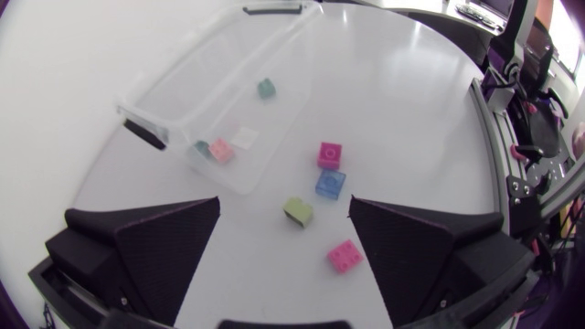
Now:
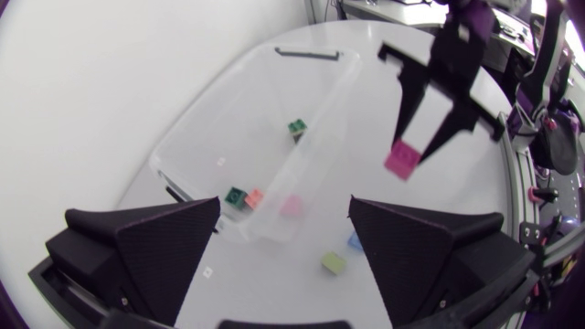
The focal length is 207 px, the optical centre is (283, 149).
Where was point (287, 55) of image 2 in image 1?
[254, 13]
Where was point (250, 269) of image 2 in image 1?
hidden
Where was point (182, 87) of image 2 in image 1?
[157, 58]
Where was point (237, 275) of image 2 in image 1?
hidden
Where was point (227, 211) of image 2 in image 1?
[189, 164]
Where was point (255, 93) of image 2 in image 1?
[223, 49]
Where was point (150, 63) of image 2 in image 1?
[128, 33]
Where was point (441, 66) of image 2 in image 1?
moved
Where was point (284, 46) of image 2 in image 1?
[252, 5]
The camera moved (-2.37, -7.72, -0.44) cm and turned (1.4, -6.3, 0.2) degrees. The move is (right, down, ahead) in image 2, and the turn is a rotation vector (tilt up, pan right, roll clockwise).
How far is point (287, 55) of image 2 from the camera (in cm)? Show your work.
In image 1: (254, 13)
Lens distortion: too large to triangulate
Depth by eye ≈ 33.6 cm
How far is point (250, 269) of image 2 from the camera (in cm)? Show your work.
In image 1: hidden, so can't triangulate
Depth by eye ≈ 28.6 cm
